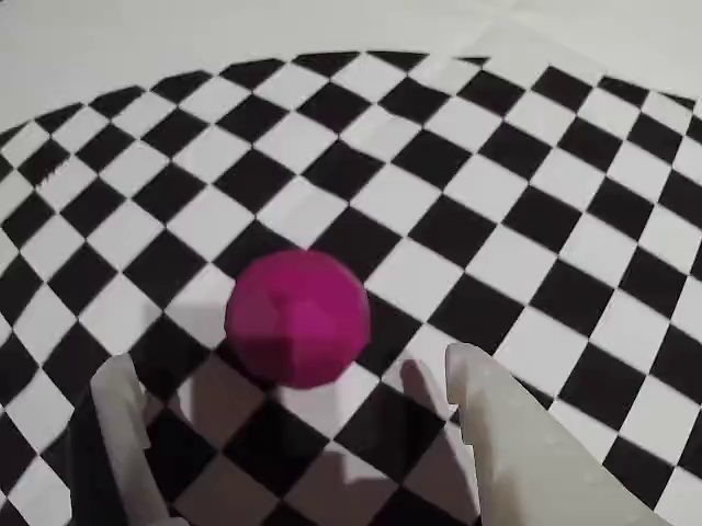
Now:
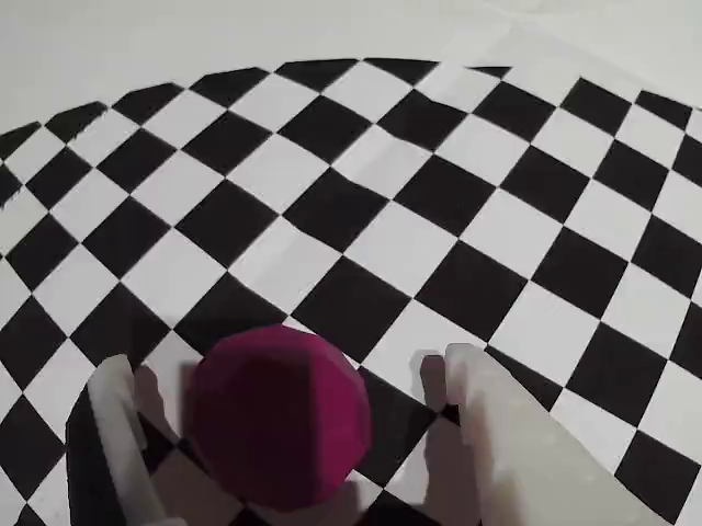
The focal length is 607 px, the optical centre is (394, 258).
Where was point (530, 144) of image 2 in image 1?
[503, 119]
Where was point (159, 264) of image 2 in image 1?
[198, 214]
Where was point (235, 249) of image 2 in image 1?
[261, 201]
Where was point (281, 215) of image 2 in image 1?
[298, 175]
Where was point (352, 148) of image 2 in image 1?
[356, 123]
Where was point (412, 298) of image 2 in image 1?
[404, 237]
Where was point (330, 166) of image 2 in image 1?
[338, 137]
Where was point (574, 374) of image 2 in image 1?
[535, 297]
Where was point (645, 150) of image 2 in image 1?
[603, 125]
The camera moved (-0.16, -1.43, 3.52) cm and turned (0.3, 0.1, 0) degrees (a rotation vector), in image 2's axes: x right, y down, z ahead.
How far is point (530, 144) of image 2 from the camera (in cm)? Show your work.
Match in image 1: (503, 119)
Lens distortion: small
Without the rotation = (503, 119) rotated by (-0.3, -0.1, 0) degrees = (502, 122)
Disparity in x = 502 − 530 = -28 px
Pixels from centre = 502 − 394 = 108 px
Depth = (focal length × move right − pixels from centre × move ahead) ÷ disparity = (607 × (-0.16) − 108 × 3.52) ÷ (-28) = (-97.12 − 380.16) ÷ (-28) = -477.28 ÷ (-28) = 17.0 cm
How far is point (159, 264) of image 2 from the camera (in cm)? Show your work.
Match in image 1: (198, 214)
Lens distortion: too large to triangulate
Depth ≈ 14.1 cm
